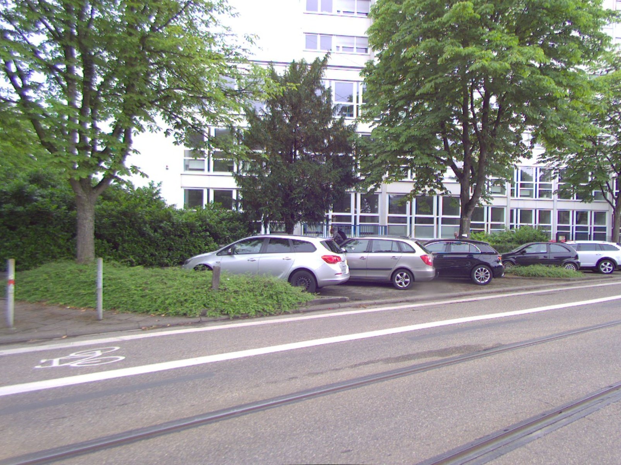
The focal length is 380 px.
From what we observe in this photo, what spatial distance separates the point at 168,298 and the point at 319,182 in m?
9.37

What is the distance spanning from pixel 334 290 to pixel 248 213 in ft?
19.8

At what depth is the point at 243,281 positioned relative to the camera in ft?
27.1

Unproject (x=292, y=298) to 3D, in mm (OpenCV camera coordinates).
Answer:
(-372, 1342, 8112)

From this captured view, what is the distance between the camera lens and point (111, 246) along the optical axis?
15.4m

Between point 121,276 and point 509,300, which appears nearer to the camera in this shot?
point 121,276

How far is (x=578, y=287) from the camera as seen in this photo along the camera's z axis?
1099cm

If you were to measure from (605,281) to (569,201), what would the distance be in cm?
2575

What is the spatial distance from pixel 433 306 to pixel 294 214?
8544 mm

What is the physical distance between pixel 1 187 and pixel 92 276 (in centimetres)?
621

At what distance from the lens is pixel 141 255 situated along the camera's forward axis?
43.8ft

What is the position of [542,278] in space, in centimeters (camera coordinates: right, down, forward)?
(847, 159, 1348)

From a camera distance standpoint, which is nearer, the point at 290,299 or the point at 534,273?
the point at 290,299

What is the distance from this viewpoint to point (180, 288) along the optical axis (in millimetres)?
7610

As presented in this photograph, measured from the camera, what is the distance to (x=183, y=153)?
25.1 metres

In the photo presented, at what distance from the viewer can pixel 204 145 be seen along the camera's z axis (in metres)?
11.3

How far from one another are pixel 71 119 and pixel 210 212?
719cm

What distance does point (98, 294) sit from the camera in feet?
22.3

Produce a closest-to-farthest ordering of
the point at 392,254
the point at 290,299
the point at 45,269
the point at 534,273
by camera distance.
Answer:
the point at 290,299
the point at 45,269
the point at 392,254
the point at 534,273

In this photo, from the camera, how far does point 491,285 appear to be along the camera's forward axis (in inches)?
445

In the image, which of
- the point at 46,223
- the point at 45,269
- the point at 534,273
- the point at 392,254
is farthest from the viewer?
the point at 534,273

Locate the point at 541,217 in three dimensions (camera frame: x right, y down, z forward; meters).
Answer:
(22.11, -1.42, 35.48)

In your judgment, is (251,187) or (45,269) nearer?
(45,269)
